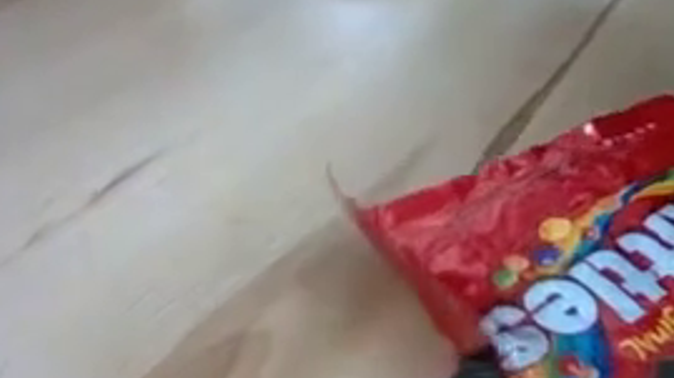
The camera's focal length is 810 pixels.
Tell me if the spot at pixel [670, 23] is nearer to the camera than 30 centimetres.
yes

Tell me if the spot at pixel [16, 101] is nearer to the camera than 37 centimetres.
yes

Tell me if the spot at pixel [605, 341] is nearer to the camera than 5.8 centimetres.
no

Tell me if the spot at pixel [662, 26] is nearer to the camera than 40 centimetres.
yes

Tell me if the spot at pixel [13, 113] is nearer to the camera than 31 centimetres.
yes

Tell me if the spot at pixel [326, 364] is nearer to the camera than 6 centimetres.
no

